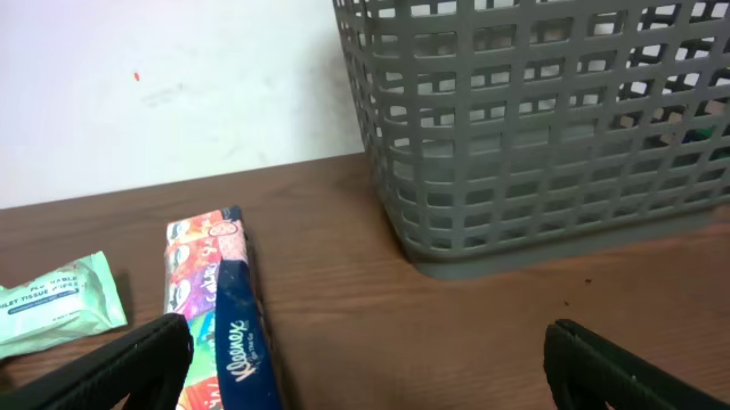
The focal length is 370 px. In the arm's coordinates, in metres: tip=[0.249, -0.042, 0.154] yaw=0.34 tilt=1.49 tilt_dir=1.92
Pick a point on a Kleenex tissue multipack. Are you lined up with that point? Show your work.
Kleenex tissue multipack: pixel (217, 330)
Going straight down, the gripper lands: below the picture
Gap right in the picture ≈ -0.109 m
Gap up in the picture ≈ 0.104 m
Picture right, in the arm's axes = (cos(yaw), sin(yaw)) = (cos(0.34), sin(0.34)) = (0.943, 0.333)
Picture up, in the arm's axes = (-sin(yaw), cos(yaw)) = (-0.333, 0.943)
Move = gap right * picture right + gap up * picture up = -0.109 * (0.943, 0.333) + 0.104 * (-0.333, 0.943) = (-0.137, 0.062) m
Goal = tip + move = (0.249, -0.042) + (-0.137, 0.062) = (0.112, 0.020) m
Length of the move = sqrt((-0.137)^2 + 0.062^2) = 0.150 m
Lined up (within 0.02 m)? 0.150 >= 0.02, so no
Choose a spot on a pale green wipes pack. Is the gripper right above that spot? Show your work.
Pale green wipes pack: pixel (57, 298)
Going straight down, the gripper lands: below the picture
Gap right in the picture ≈ -0.274 m
Gap up in the picture ≈ 0.163 m
Picture right, in the arm's axes = (cos(yaw), sin(yaw)) = (cos(0.34), sin(0.34)) = (0.943, 0.333)
Picture up, in the arm's axes = (-sin(yaw), cos(yaw)) = (-0.333, 0.943)
Move = gap right * picture right + gap up * picture up = -0.274 * (0.943, 0.333) + 0.163 * (-0.333, 0.943) = (-0.313, 0.062) m
Goal = tip + move = (0.249, -0.042) + (-0.313, 0.062) = (-0.064, 0.020) m
Length of the move = sqrt((-0.313)^2 + 0.062^2) = 0.319 m
Lined up (within 0.02 m)? 0.319 >= 0.02, so no
